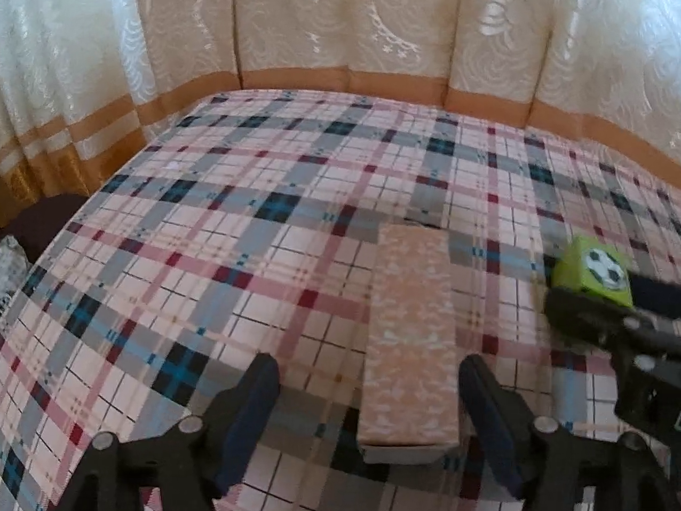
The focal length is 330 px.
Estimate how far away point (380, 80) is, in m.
0.28
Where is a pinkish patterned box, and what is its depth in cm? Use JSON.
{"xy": [410, 399], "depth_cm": 9.1}
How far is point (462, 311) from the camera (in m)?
0.14
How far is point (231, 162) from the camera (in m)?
0.22
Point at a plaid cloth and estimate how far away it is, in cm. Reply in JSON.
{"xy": [232, 242], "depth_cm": 16.6}
